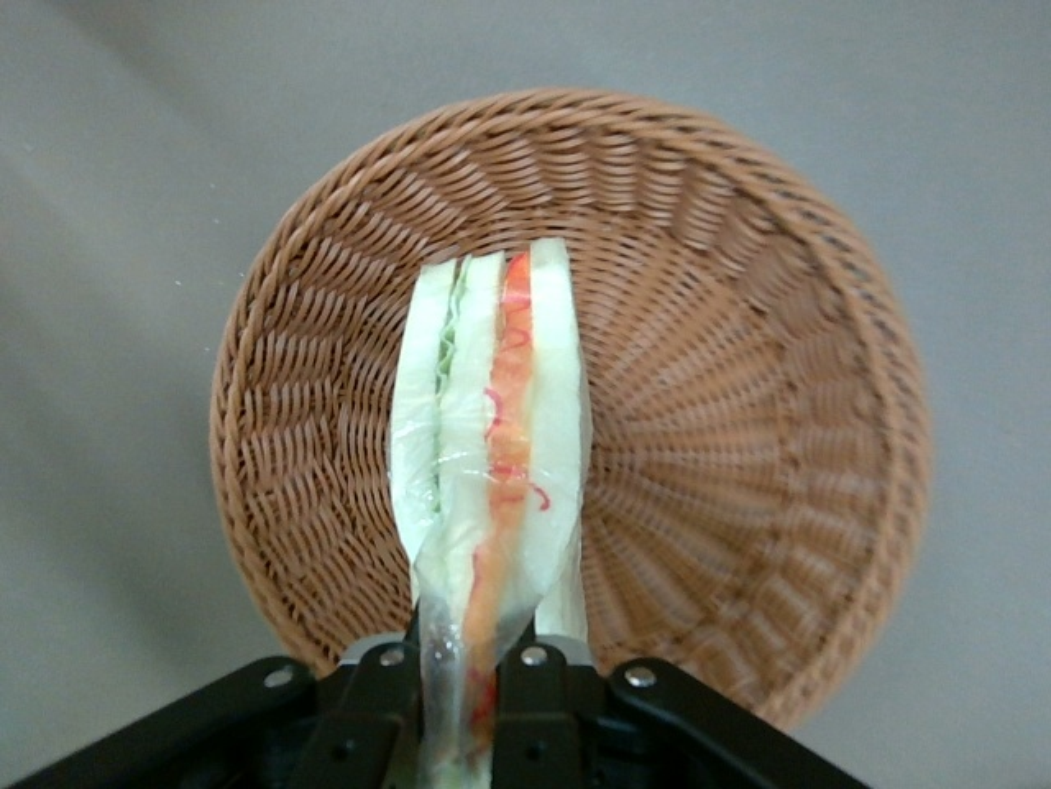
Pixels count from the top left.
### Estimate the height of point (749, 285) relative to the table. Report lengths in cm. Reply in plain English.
It's 2.1 cm up.

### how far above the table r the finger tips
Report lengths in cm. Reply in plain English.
I'd estimate 15.4 cm.

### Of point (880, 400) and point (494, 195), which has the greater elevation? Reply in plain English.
Point (880, 400) is higher.

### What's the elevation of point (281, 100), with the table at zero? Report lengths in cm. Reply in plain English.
Its height is 0.0 cm.

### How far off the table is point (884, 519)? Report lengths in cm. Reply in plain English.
Its height is 5.9 cm.

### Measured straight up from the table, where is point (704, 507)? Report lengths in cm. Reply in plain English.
Its height is 1.6 cm.

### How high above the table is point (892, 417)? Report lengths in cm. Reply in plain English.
Its height is 6.1 cm.

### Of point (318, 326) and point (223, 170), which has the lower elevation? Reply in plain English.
Point (223, 170) is lower.

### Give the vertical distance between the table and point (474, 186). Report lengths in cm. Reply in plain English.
Its height is 3.0 cm.

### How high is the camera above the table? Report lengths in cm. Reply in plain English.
The camera is at 30.5 cm.

